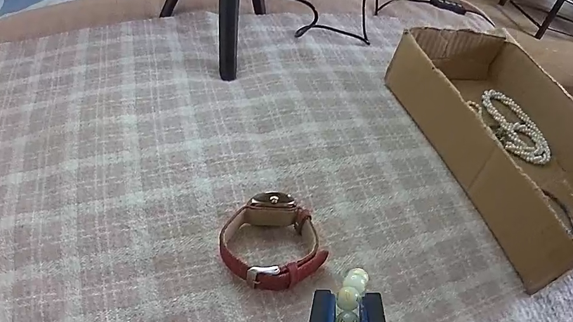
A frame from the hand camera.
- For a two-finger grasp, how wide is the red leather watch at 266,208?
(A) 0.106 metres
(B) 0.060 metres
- (B) 0.060 metres
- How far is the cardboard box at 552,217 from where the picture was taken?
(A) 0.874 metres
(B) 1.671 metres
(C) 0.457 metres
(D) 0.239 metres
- (D) 0.239 metres
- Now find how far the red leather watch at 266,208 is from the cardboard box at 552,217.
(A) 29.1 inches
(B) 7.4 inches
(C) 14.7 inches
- (B) 7.4 inches
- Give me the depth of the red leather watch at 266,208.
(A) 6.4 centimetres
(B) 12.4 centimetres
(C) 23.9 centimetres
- (C) 23.9 centimetres
